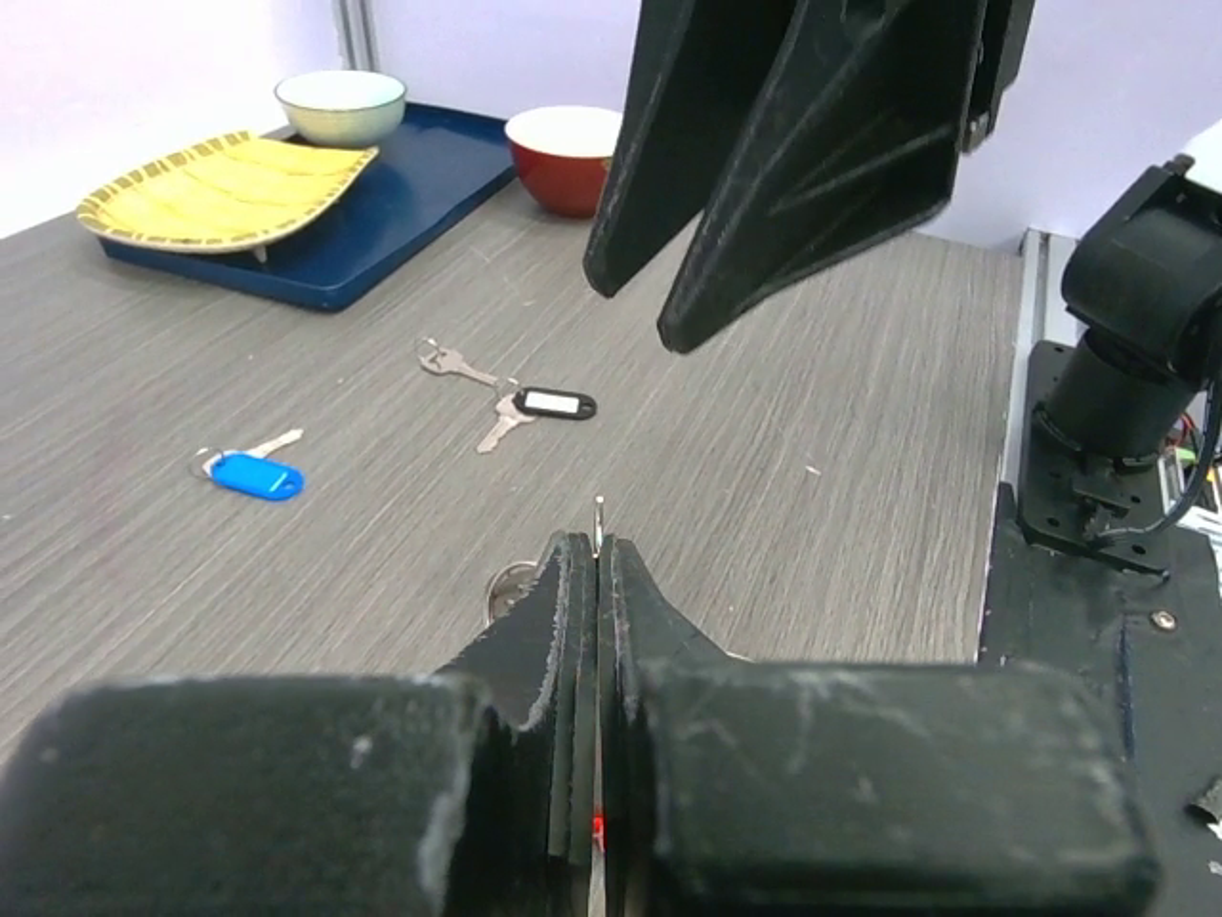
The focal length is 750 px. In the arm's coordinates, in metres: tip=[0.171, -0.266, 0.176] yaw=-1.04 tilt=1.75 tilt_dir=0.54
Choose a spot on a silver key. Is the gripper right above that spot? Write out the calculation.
Silver key: at (510, 419)
Spot straight below the gripper: (584, 880)
Offset right in the picture ≈ -0.048 m
Offset up in the picture ≈ 0.240 m
Picture right, in the arm's axes = (cos(yaw), sin(yaw)) = (cos(-1.04), sin(-1.04)) = (0.506, -0.862)
Picture up, in the arm's axes = (-sin(yaw), cos(yaw)) = (0.862, 0.506)
Move = offset right × picture right + offset up × picture up = -0.048 × (0.506, -0.862) + 0.240 × (0.862, 0.506) = (0.183, 0.163) m
Goal = tip + move = (0.171, -0.266) + (0.183, 0.163) = (0.354, -0.103) m
Distance to move = √(0.183² + 0.163²) = 0.245 m
Lined up (within 0.02 m)? 0.245 ≥ 0.02, so no
